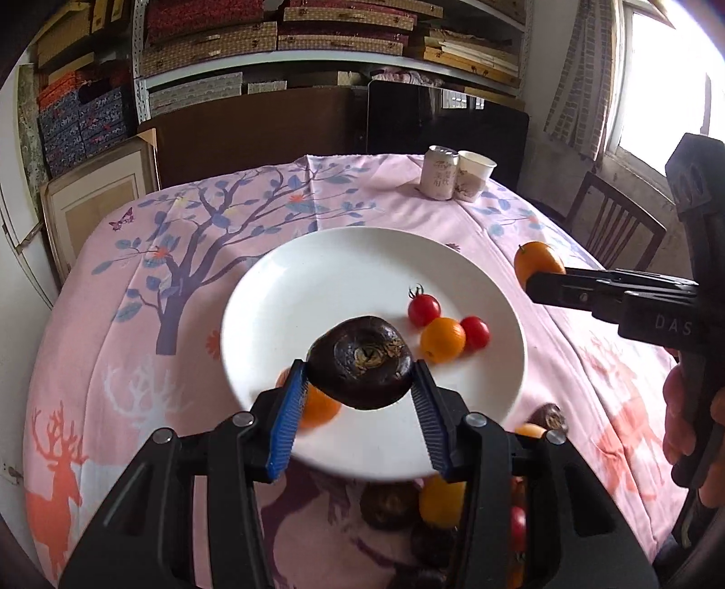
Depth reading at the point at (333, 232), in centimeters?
The camera is 30.1 cm from the point at (333, 232).
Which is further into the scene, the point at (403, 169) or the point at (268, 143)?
Farther: the point at (268, 143)
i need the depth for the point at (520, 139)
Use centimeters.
Roughly 117.6 cm from the viewpoint.
